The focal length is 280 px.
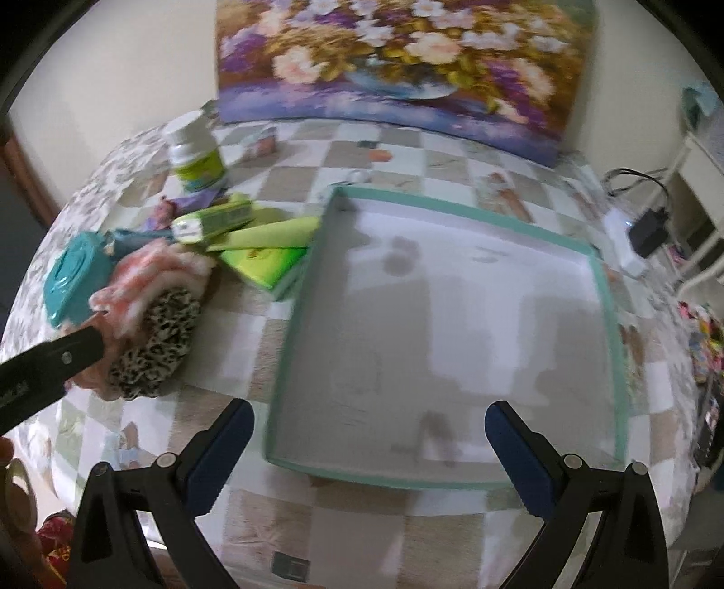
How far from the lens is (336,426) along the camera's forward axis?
0.180 meters

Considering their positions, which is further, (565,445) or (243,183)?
(243,183)

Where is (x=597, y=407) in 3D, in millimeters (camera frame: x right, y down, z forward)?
(220, 83, 188)

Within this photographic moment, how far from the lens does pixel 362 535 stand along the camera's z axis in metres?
0.146

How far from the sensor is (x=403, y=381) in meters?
0.195

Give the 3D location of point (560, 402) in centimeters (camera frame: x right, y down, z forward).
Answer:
(16.7, 7.2, 19.0)

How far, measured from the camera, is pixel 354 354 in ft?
0.663

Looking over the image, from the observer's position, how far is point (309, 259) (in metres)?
0.202

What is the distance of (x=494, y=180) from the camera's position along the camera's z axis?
30.6cm

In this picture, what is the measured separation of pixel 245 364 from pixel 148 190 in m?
0.331

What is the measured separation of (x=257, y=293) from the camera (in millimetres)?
223

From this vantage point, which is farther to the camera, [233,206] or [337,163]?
[337,163]

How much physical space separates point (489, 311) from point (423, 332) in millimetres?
65

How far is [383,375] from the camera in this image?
19.7cm

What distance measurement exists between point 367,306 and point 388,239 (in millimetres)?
72

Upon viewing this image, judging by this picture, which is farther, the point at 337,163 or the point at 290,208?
the point at 337,163

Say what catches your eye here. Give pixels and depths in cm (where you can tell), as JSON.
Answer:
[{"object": "leopard-print cloth", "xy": [159, 335], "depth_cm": 15.6}, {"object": "pink-and-white fluffy sock", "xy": [150, 267], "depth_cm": 15.7}, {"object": "white bottle", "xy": [195, 154], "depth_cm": 21.7}, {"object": "teal plastic case", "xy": [75, 281]}, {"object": "flower painting", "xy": [407, 59]}]

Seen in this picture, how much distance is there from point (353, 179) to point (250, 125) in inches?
10.00
